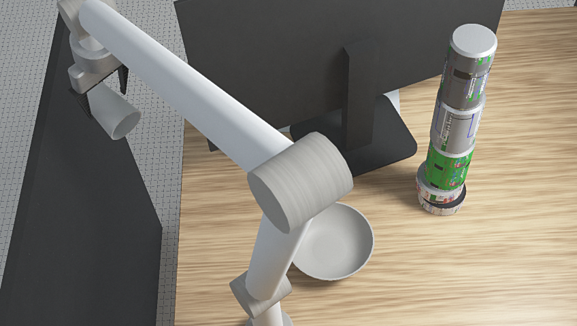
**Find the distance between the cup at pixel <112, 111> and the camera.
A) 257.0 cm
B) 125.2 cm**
B) 125.2 cm

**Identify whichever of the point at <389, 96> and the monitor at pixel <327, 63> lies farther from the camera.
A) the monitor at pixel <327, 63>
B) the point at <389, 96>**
B) the point at <389, 96>

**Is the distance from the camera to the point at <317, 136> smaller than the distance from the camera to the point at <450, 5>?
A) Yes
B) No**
A) Yes

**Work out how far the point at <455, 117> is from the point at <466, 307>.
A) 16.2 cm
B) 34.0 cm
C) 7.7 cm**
B) 34.0 cm

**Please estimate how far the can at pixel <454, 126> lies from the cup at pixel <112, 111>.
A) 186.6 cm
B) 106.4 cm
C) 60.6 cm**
C) 60.6 cm

